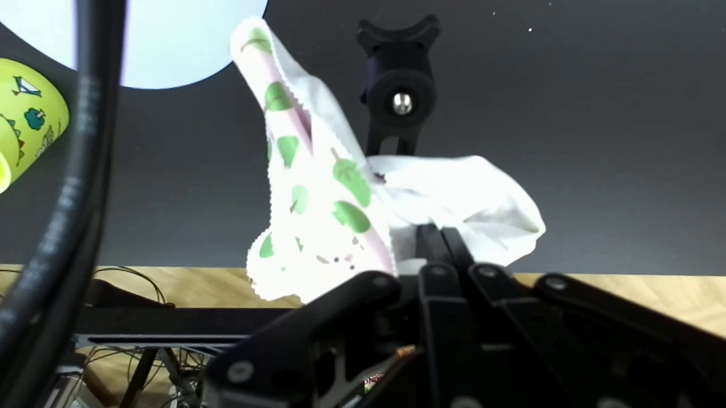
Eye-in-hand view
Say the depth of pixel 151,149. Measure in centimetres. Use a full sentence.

Seen from the camera, pixel 151,149 lies at a depth of 44.4 centimetres.

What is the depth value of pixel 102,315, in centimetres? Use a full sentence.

The depth of pixel 102,315 is 33.7 centimetres.

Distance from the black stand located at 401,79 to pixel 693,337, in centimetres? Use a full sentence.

The distance from pixel 693,337 to the black stand located at 401,79 is 10.9 centimetres.

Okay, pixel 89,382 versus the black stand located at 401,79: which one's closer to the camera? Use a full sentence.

The nearer to the camera, of pixel 89,382 and the black stand located at 401,79, is the black stand located at 401,79.

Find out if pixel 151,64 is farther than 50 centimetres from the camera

no

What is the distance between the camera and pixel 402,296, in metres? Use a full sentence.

Looking through the camera, pixel 402,296 is about 0.123 metres away.

